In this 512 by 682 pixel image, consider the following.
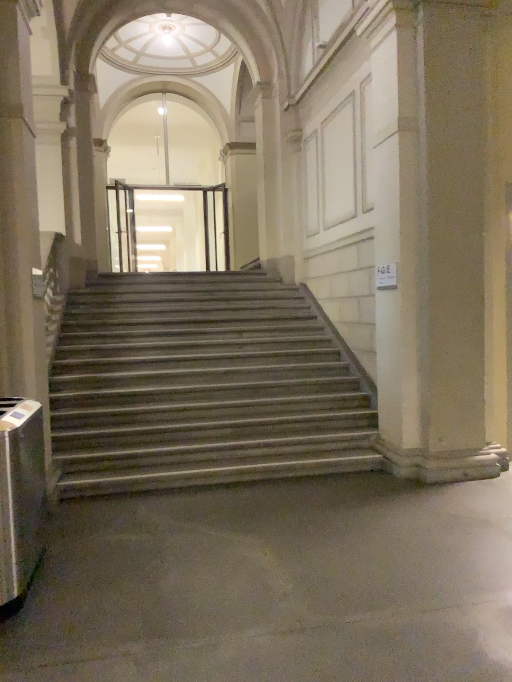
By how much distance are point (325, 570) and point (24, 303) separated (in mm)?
2994

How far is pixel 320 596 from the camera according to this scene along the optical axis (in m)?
3.06

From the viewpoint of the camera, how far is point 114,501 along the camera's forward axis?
15.2ft

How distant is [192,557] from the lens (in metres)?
3.57

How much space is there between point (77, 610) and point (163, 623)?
490 millimetres

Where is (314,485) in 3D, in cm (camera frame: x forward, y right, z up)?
(492, 50, -126)

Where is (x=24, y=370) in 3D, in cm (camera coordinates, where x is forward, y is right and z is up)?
(452, -185, -25)

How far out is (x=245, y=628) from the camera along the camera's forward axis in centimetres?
279

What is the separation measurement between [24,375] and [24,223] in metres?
1.20

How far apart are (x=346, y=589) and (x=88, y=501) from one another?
7.91ft

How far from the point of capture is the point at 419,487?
187 inches

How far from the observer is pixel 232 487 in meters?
4.86

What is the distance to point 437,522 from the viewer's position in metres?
4.00

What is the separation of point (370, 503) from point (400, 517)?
0.33 metres

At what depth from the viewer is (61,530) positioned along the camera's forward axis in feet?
13.3

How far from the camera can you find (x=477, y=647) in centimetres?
258

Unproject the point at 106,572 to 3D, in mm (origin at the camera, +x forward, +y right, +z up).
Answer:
(3398, -900, -1400)
